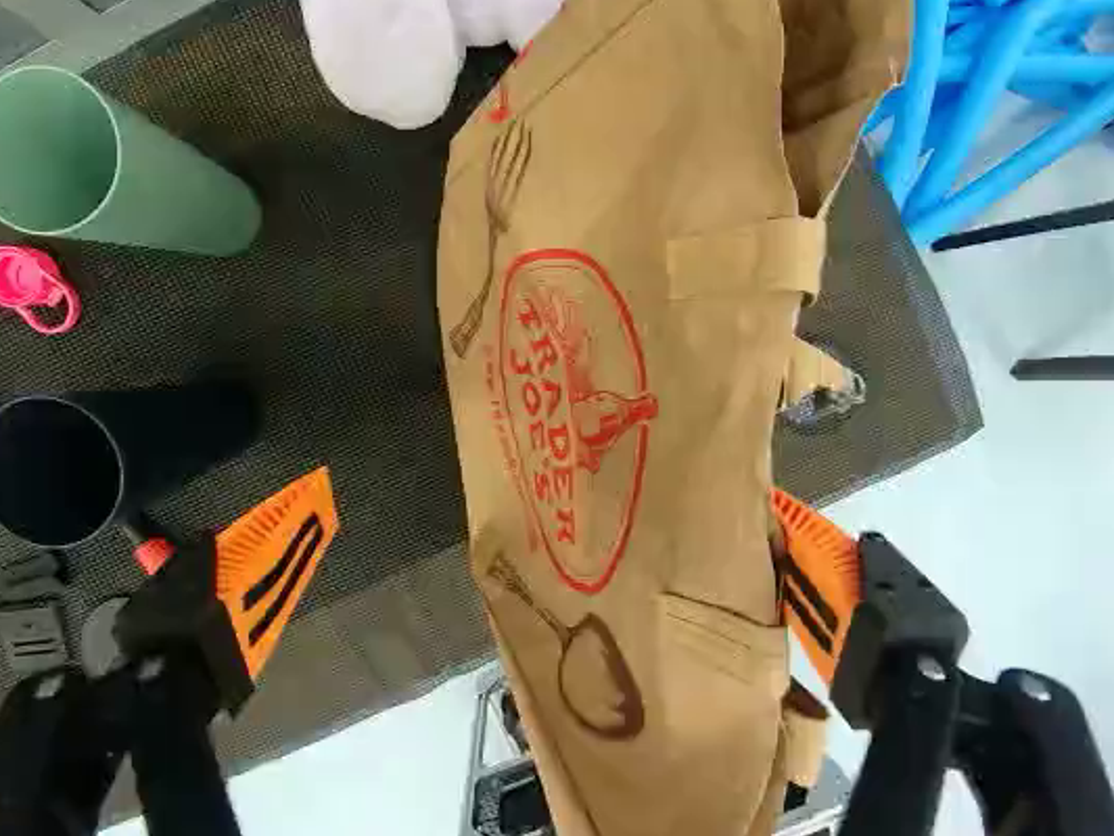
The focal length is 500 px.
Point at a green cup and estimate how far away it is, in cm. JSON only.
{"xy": [63, 159], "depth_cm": 31.2}
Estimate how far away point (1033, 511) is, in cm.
116.7
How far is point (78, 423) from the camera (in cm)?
32.9
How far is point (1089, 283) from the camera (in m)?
1.123
